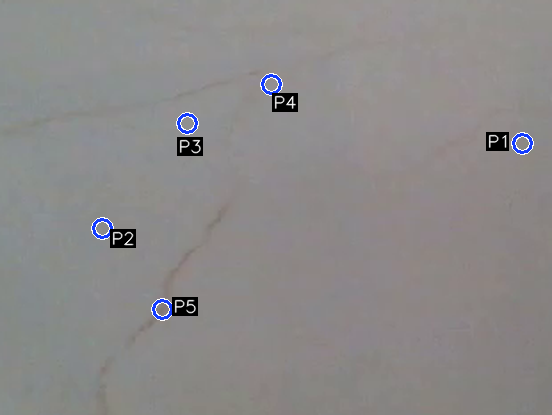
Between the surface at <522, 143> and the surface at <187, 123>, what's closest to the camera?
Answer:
the surface at <522, 143>
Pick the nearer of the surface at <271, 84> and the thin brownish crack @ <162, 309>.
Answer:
the thin brownish crack @ <162, 309>
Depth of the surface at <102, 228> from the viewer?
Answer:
240 mm
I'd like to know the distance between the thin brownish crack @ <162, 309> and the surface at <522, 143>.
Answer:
127 mm
